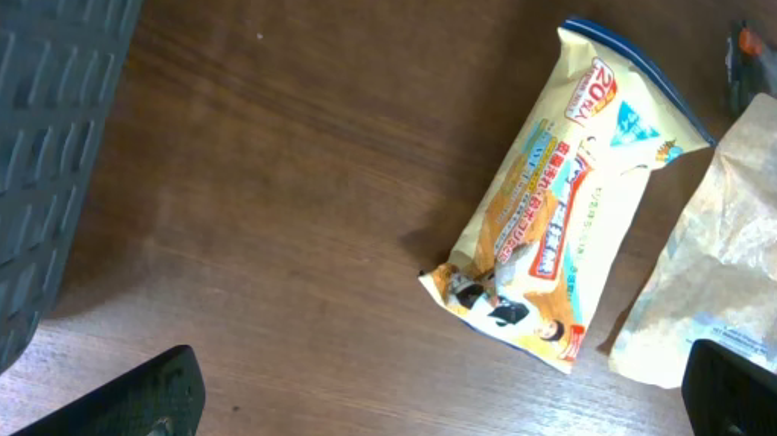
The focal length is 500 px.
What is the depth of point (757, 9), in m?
0.356
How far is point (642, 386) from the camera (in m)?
0.390
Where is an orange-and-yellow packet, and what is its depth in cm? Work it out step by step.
Location: (613, 125)
Edges: (495, 336), (649, 61)
Size in pixels = √((649 - 495)² + (336 - 61)²) = 315 px
Actual size ≈ 19.4 cm
Depth = focal length × actual size / size in pixels = 500 × 19.4 / 315 = 30.8 cm
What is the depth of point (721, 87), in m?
0.360
